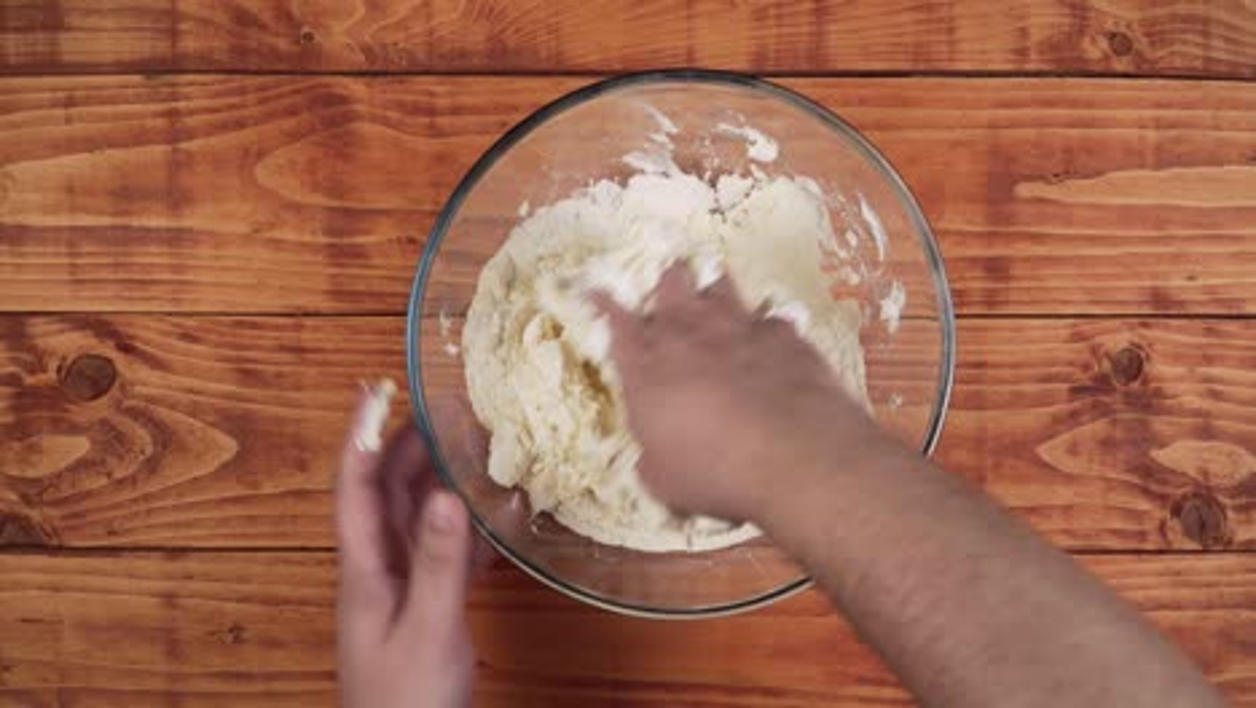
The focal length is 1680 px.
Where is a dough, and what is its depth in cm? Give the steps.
Pixel: (570, 341)
Edges: (495, 476), (785, 181)
Apparent size = sqrt((785 - 495)**2 + (476 - 181)**2) = 414 px
Physical size ~ 19.6 cm
Depth = focal length * physical size / apparent size = 1680 * 19.6 / 414 = 79.5 cm
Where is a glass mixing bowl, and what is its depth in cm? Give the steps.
Pixel: (699, 146)
Edges: (473, 510), (854, 130)
Apparent size = sqrt((854 - 473)**2 + (510 - 130)**2) = 538 px
Physical size ~ 25.8 cm
Depth = focal length * physical size / apparent size = 1680 * 25.8 / 538 = 80.6 cm
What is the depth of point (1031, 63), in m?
0.856
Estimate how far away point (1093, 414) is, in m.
0.854
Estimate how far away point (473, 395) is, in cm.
80.3
